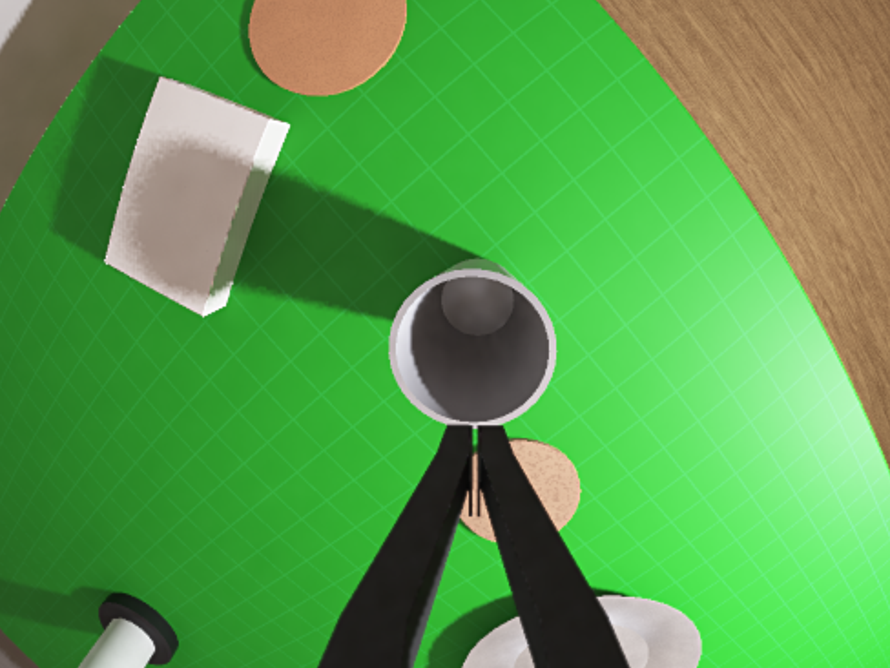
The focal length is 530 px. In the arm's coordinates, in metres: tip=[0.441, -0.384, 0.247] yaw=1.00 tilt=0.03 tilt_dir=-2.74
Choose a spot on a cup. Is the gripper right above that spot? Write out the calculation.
Cup: at (473, 345)
Where the gripper would land: (482, 313)
Offset right in the image ≈ -0.005 m
Offset up in the image ≈ -0.015 m
Image right, in the arm's axes = (cos(yaw), sin(yaw)) = (cos(1.00), sin(1.00)) = (0.540, 0.841)
Image up, in the arm's axes = (-sin(yaw), cos(yaw)) = (-0.841, 0.540)
Move = offset right · image right + offset up · image up = -0.005 · (0.540, 0.841) + (-0.015) · (-0.841, 0.540) = (0.010, -0.012) m
Target = tip + move = (0.441, -0.384) + (0.010, -0.012) = (0.451, -0.396) m
Length of the move = √(0.010² + (-0.012)²) = 0.016 m
Lined up (within 0.02 m)? 0.016 < 0.02, so yes
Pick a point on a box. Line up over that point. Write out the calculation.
Box: at (192, 194)
Where the gripper would land: (482, 313)
Offset right in the image ≈ -0.166 m
Offset up in the image ≈ 0.074 m
Image right, in the arm's axes = (cos(yaw), sin(yaw)) = (cos(1.00), sin(1.00)) = (0.540, 0.841)
Image up, in the arm's axes = (-sin(yaw), cos(yaw)) = (-0.841, 0.540)
Move = offset right · image right + offset up · image up = -0.166 · (0.540, 0.841) + 0.074 · (-0.841, 0.540) = (-0.152, -0.100) m
Target = tip + move = (0.441, -0.384) + (-0.152, -0.100) = (0.289, -0.484) m
Length of the move = √((-0.152)² + (-0.100)²) = 0.182 m
Lined up before the move (within 0.02 m)? 0.182 ≥ 0.02, so no
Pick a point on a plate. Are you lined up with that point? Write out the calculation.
Plate: at (641, 634)
Where the gripper would land: (482, 313)
Offset right in the image ≈ 0.136 m
Offset up in the image ≈ -0.274 m
Image right, in the arm's axes = (cos(yaw), sin(yaw)) = (cos(1.00), sin(1.00)) = (0.540, 0.841)
Image up, in the arm's axes = (-sin(yaw), cos(yaw)) = (-0.841, 0.540)
Move = offset right · image right + offset up · image up = 0.136 · (0.540, 0.841) + (-0.274) · (-0.841, 0.540) = (0.304, -0.034) m
Target = tip + move = (0.441, -0.384) + (0.304, -0.034) = (0.745, -0.418) m
Length of the move = √(0.304² + (-0.034)²) = 0.306 m
Lined up (within 0.02 m)? 0.306 ≥ 0.02, so no
